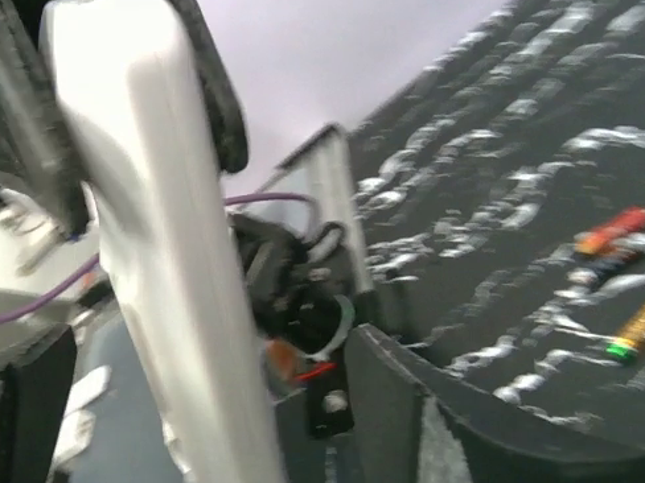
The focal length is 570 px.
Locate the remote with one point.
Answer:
(165,236)

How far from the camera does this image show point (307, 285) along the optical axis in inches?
18.77

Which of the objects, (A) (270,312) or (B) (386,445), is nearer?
(B) (386,445)

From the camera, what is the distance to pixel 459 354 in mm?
434

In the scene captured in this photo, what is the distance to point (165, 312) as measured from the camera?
0.347 feet

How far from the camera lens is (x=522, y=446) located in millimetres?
69

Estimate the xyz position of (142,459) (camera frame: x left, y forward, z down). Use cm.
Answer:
(20.9, 63.2, 25.4)

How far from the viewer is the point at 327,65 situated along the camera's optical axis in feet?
2.29

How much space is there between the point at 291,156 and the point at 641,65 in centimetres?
41.2

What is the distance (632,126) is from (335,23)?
1.118 feet

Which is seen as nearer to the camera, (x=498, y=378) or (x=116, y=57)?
(x=116, y=57)

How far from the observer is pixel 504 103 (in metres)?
0.56

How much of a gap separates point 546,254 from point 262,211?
41.3 cm

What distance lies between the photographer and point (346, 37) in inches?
26.67

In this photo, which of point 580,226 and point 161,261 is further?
point 580,226

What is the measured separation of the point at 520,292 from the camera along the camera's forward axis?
431 mm

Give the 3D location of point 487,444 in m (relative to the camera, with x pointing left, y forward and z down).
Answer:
(-0.020, 0.072, 0.025)

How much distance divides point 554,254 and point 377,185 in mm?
231
